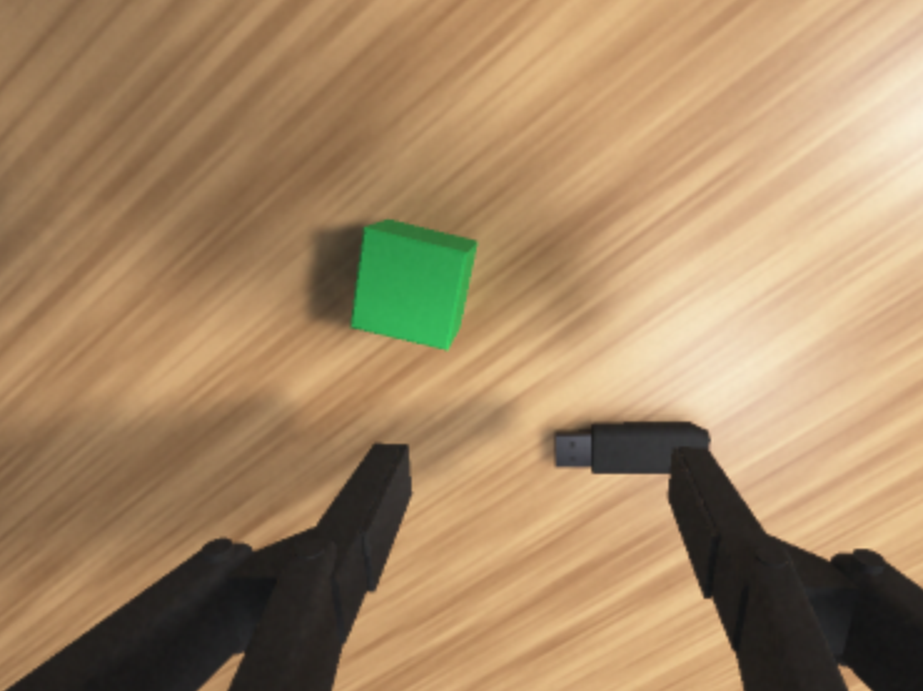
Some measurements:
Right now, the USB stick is 6 cm from the gripper tips.
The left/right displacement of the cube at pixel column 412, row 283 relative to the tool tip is 3 cm left.
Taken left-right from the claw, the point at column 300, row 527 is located 9 cm left.
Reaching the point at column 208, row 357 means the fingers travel 11 cm left, 1 cm up and 6 cm forward.
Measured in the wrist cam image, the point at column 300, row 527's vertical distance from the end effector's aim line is 6 cm down.
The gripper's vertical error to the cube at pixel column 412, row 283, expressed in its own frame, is 4 cm up.
